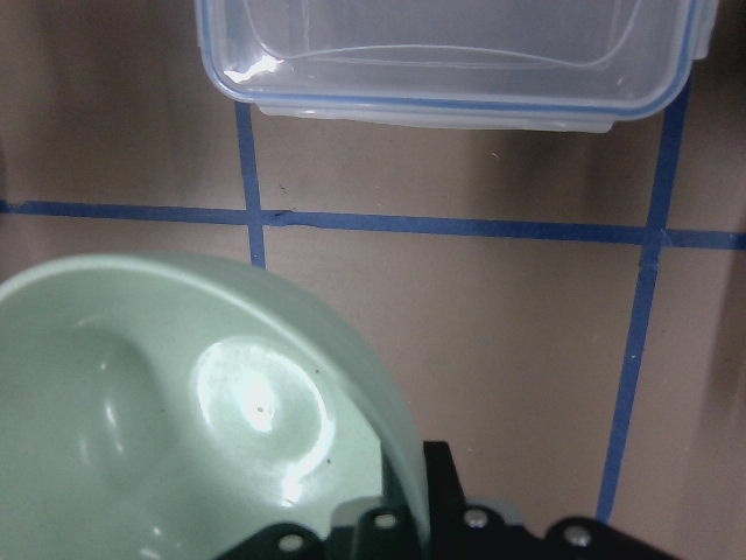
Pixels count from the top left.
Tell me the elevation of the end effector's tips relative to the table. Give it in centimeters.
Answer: 18.6cm
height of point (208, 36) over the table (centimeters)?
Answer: 8.0cm
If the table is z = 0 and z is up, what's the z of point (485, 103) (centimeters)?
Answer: 7.8cm
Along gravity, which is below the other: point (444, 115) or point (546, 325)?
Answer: point (546, 325)
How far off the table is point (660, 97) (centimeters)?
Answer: 7.7cm
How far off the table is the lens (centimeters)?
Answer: 31.7cm
